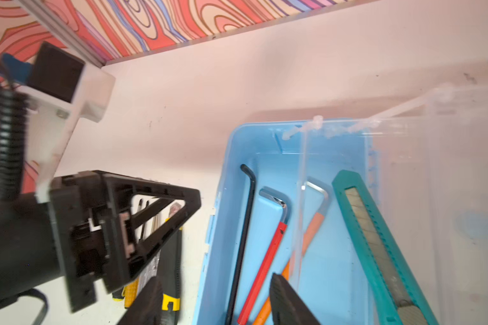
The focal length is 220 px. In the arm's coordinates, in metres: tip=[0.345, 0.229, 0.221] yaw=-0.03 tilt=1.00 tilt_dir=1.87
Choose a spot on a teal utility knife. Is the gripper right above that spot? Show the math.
Teal utility knife: pixel (383, 256)
Spot straight below the gripper: (287, 280)
Error right in the picture ≈ 0.088 m
Error up in the picture ≈ 0.017 m
Picture right, in the arm's axes = (cos(yaw), sin(yaw)) = (cos(-0.03), sin(-0.03)) = (1.000, -0.030)
Picture up, in the arm's axes = (-sin(yaw), cos(yaw)) = (0.030, 1.000)
Move = error right × picture right + error up × picture up = 0.088 × (1.000, -0.030) + 0.017 × (0.030, 1.000) = (0.089, 0.014) m
Target = tip + move = (0.345, 0.229) + (0.089, 0.014) = (0.434, 0.243) m
Length of the move = √(0.089² + 0.014²) = 0.090 m
Lined up (within 0.02 m)? 0.090 ≥ 0.02, so no
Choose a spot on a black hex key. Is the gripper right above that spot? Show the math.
Black hex key: pixel (243, 239)
Spot straight below the gripper: (287, 280)
Error right in the picture ≈ -0.050 m
Error up in the picture ≈ 0.048 m
Picture right, in the arm's axes = (cos(yaw), sin(yaw)) = (cos(-0.03), sin(-0.03)) = (1.000, -0.030)
Picture up, in the arm's axes = (-sin(yaw), cos(yaw)) = (0.030, 1.000)
Move = error right × picture right + error up × picture up = -0.050 × (1.000, -0.030) + 0.048 × (0.030, 1.000) = (-0.049, 0.050) m
Target = tip + move = (0.345, 0.229) + (-0.049, 0.050) = (0.296, 0.279) m
Length of the move = √((-0.049)² + 0.050²) = 0.070 m
Lined up (within 0.02 m)? 0.070 ≥ 0.02, so no
